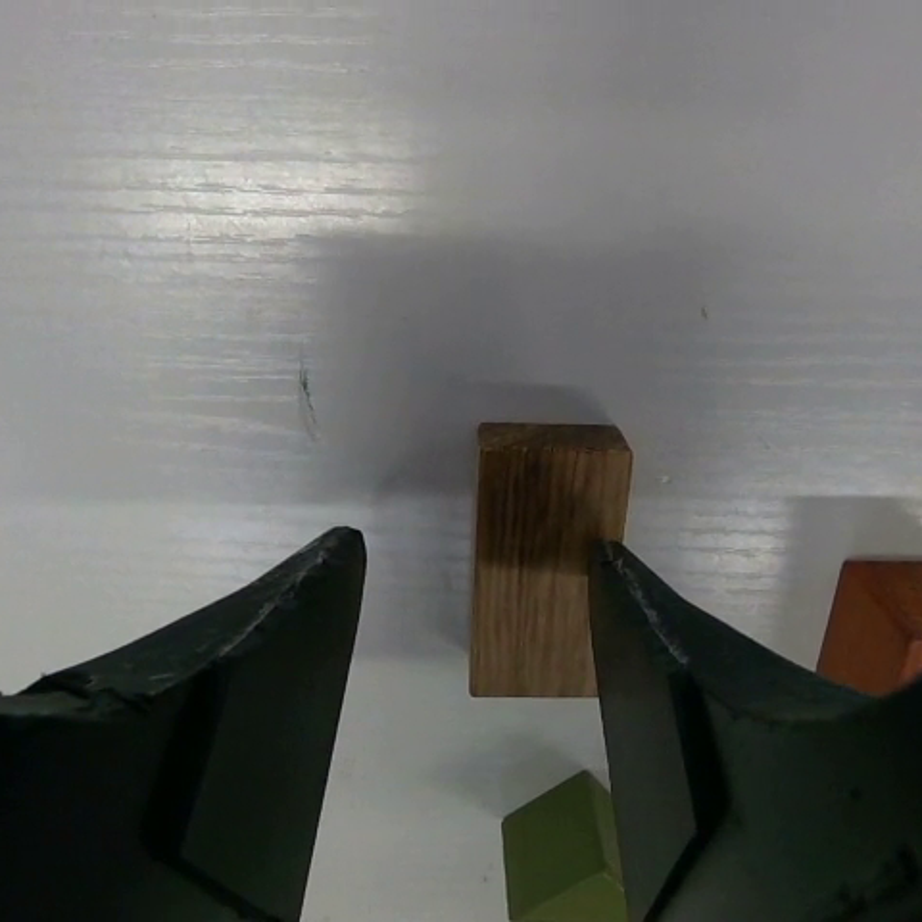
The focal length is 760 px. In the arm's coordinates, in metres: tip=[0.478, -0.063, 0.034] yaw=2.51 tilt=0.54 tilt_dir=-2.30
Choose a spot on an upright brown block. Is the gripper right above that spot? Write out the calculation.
Upright brown block: at (550, 546)
Spot straight below the gripper: (470, 552)
Offset right in the image ≈ 0.015 m
Offset up in the image ≈ 0.001 m
Image right, in the arm's axes = (cos(yaw), sin(yaw)) = (cos(2.51), sin(2.51)) = (-0.807, 0.590)
Image up, in the arm's axes = (-sin(yaw), cos(yaw)) = (-0.590, -0.807)
Move = offset right * image right + offset up * image up = 0.015 * (-0.807, 0.590) + 0.001 * (-0.590, -0.807) = (-0.013, 0.008) m
Target = tip + move = (0.478, -0.063) + (-0.013, 0.008) = (0.465, -0.055) m
Distance to move = sqrt((-0.013)^2 + 0.008^2) = 0.015 m
Lined up (within 0.02 m)? 0.015 < 0.02, so yes
